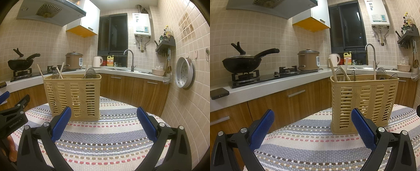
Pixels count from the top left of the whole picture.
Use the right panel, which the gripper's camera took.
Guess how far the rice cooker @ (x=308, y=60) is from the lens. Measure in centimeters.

108.5 centimeters

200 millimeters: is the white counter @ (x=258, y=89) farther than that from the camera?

yes

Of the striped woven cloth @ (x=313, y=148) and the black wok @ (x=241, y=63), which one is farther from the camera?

the black wok

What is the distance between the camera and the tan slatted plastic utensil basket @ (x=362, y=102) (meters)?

0.202 meters

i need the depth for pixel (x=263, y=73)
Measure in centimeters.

94.0 centimeters

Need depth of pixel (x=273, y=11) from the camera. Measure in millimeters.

818 millimeters

